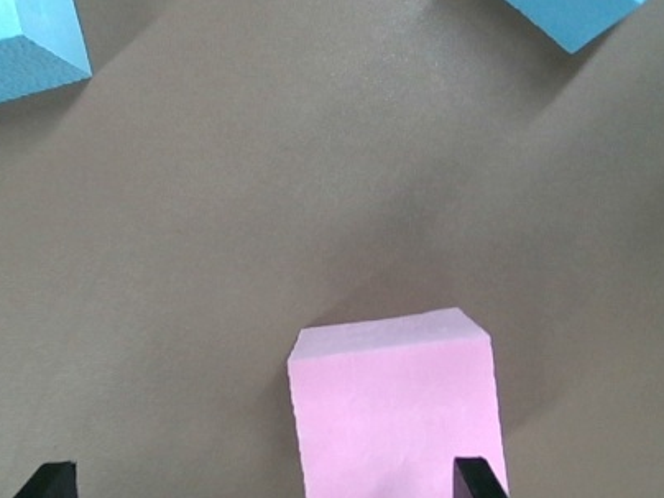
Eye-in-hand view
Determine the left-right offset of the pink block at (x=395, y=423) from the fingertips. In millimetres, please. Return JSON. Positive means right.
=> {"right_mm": 38}
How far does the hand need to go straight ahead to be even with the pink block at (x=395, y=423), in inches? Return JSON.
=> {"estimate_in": 1.2}
